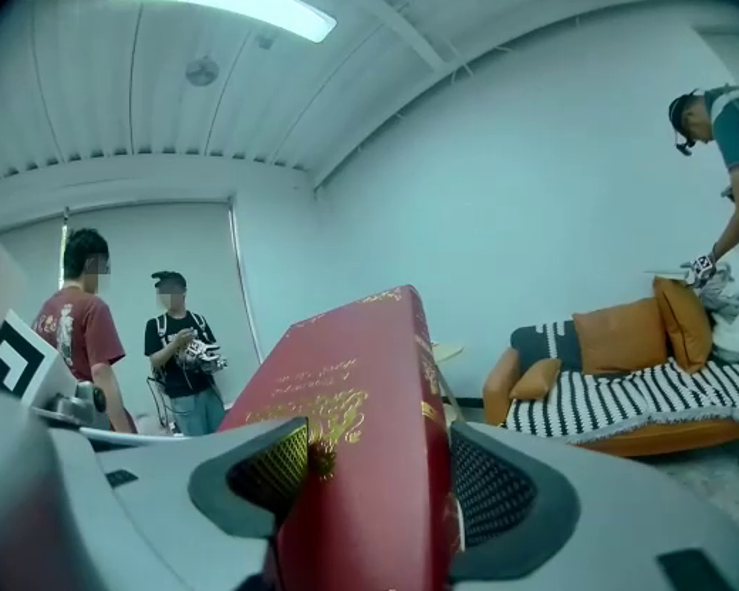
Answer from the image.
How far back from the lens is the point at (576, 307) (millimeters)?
1030 mm
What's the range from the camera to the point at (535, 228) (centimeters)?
118.5 cm
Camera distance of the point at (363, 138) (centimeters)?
197.2 cm
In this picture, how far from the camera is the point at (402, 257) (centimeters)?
198.2 cm
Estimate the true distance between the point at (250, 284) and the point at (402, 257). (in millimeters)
1494 mm
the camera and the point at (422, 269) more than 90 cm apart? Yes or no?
yes
